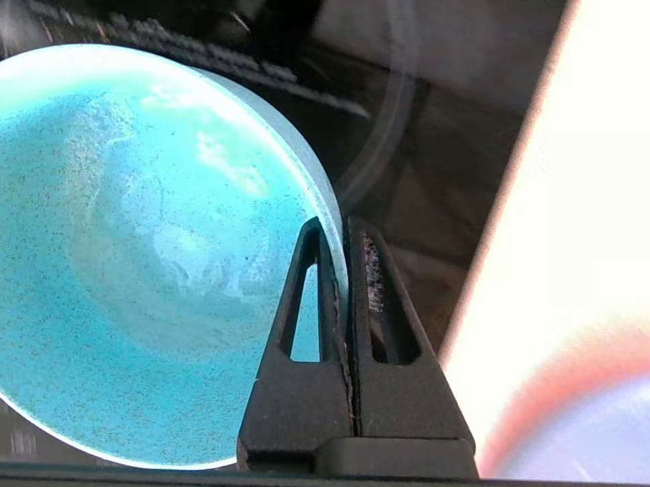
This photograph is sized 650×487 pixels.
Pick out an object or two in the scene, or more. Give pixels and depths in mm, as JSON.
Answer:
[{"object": "teal bowl", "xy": [80, 257], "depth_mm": 176}]

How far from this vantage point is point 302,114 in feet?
0.685

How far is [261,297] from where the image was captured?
0.189 metres

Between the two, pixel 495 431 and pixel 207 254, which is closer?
pixel 207 254

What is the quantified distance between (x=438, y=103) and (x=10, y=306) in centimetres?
20.2

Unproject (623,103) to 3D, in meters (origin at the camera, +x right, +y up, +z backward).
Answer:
(0.141, 0.066, -0.219)

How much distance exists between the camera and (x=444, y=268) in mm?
225

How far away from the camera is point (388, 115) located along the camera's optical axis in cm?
21.2

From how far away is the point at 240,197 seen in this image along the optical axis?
17.9cm

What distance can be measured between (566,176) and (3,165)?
0.796 feet

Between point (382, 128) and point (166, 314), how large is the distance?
132 millimetres

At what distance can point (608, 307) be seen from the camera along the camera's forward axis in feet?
0.761

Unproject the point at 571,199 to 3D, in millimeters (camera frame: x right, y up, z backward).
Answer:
(120, 22, -224)

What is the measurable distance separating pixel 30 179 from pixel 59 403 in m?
0.085

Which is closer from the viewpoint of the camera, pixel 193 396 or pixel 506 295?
pixel 193 396

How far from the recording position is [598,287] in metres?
0.230

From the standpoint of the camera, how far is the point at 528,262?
0.744 feet
